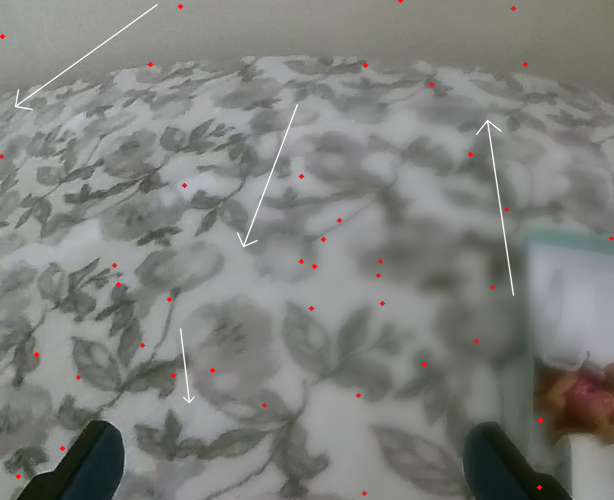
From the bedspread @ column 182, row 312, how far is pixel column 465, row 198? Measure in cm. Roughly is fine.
22 cm
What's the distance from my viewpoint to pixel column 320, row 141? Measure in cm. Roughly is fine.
40 cm
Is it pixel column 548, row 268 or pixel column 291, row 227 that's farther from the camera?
pixel column 291, row 227
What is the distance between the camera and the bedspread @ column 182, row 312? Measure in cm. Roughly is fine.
29 cm
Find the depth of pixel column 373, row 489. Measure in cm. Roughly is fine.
21 cm
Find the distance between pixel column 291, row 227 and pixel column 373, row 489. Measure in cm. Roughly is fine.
19 cm
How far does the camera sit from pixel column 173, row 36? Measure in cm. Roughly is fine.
56 cm
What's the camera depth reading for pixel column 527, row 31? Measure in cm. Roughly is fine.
45 cm
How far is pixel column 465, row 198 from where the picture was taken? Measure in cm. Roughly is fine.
33 cm
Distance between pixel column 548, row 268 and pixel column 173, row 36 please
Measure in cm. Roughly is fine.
54 cm
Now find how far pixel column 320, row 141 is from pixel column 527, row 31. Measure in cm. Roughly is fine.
30 cm
